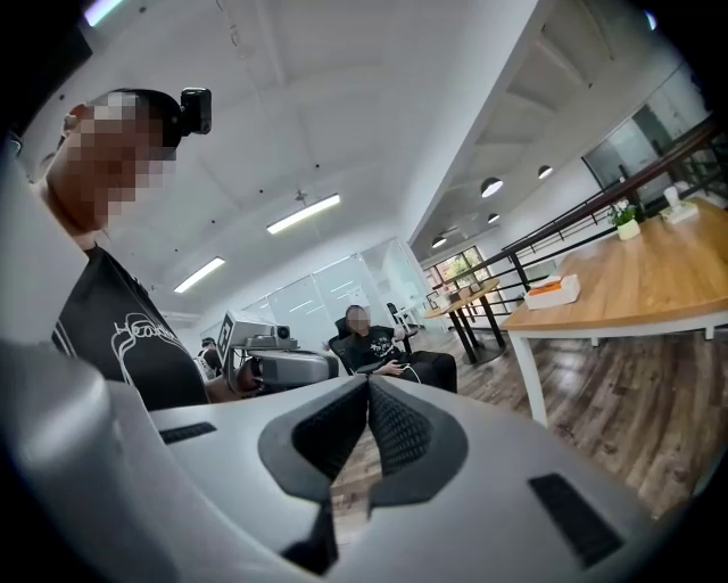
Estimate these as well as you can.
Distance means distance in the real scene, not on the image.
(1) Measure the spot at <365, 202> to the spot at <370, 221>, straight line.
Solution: 49 centimetres.
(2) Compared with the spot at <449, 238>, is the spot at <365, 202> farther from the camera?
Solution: No.
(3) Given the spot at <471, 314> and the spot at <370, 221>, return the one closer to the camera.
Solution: The spot at <471, 314>.
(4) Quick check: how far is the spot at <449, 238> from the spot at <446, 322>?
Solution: 386 centimetres.
